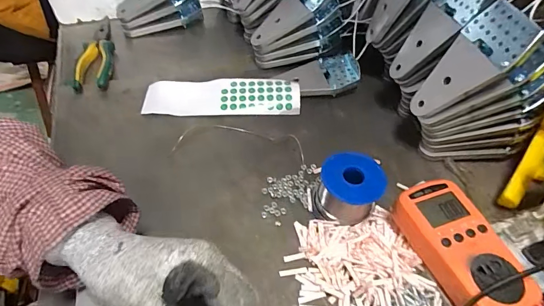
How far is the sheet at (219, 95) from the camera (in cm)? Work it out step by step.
Edges: (144, 98), (300, 97)
Actual span ≈ 22.6 cm
Span in pixels = √((300 − 144)² + (98 − 97)²) = 156 px
Focal length ≈ 350 px
Depth = focal length × actual span / span in pixels = 350 × 22.6 / 156 = 50.7 cm
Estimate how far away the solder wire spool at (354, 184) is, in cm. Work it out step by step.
Edges: (314, 191), (385, 191)
Actual span ≈ 7.8 cm
Span in pixels = 385 − 314 = 71 px
Depth = focal length × actual span / span in pixels = 350 × 7.8 / 71 = 38.5 cm
